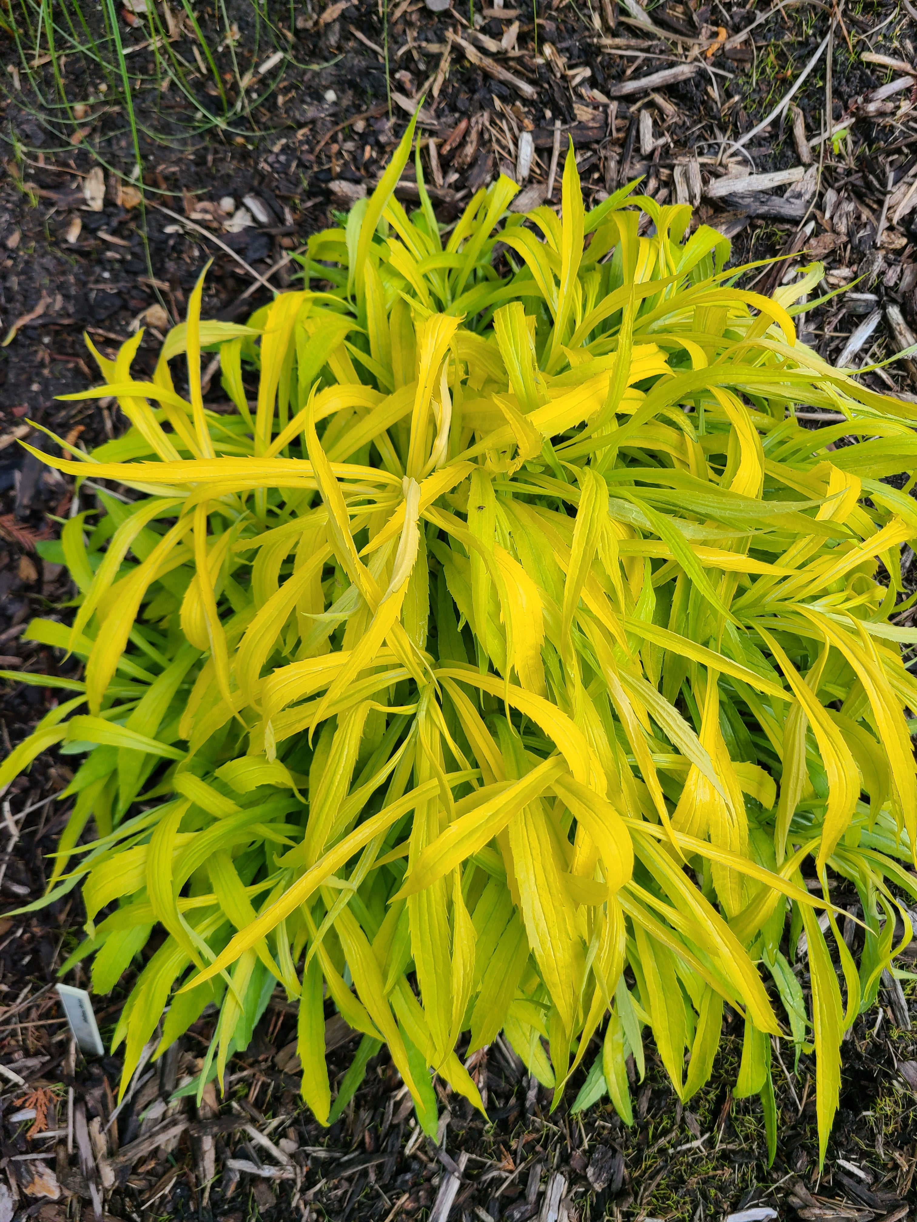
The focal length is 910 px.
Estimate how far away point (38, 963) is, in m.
0.488
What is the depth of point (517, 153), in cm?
54.6
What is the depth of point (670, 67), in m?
0.550
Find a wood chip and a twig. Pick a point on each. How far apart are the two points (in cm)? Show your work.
Wood chip: pixel (753, 182), depth ≈ 55.4 cm
Twig: pixel (654, 81), depth ≈ 55.0 cm
Gap across the image ≈ 8.5 cm
Depth gap = 55.4 - 55.0 = 0.4 cm
Total distance = sqrt(gap across the image^2 + depth gap^2) = sqrt(8.5^2 + 0.4^2) = 8.5 cm
